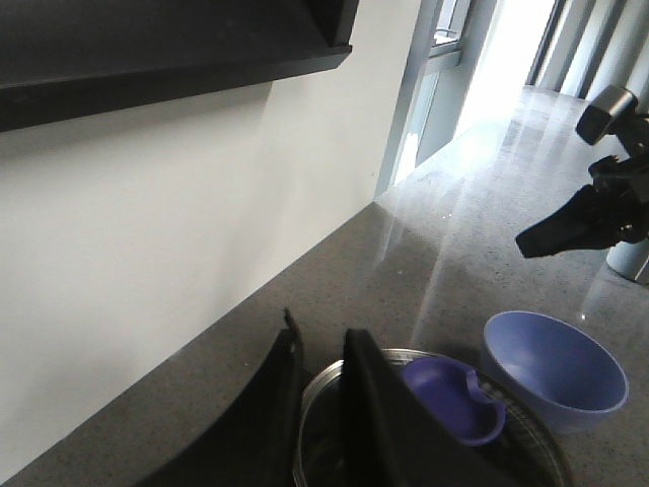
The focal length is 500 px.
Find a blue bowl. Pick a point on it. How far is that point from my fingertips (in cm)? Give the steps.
Where the fingertips would meet: at (323, 365), depth: about 11.6 cm
Blue bowl: at (546, 360), depth: about 59.4 cm
Ahead = object depth - fingertip depth = 59.4 - 11.6 = 47.8 cm
Right of the fingertips: about 26.1 cm
Down from the fingertips: about 12.9 cm
Straight-line distance = sqrt(ahead^2 + right^2 + down^2) = sqrt(47.8^2 + 26.1^2 + 12.9^2) = 56.0 cm
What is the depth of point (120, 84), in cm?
25.7
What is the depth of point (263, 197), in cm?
55.7
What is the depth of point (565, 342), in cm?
58.7
